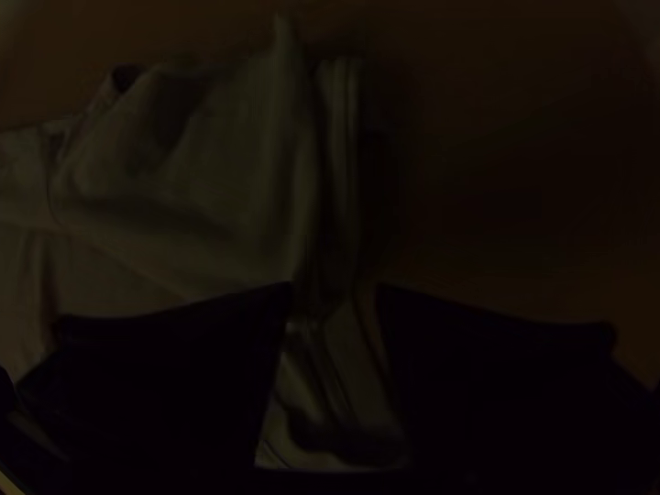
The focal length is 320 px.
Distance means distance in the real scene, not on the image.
Distance (the spot at (437, 176), the spot at (126, 16)) ... 27.7 centimeters
farther target (the spot at (448, 270), the spot at (126, 16)) ... the spot at (126, 16)
straight-line distance the spot at (183, 64) to the spot at (503, 220) ... 21.0 centimeters
depth at the spot at (503, 220) ... 14.7 centimeters
nearer the camera, the spot at (214, 182) or the spot at (183, 64) ... the spot at (214, 182)
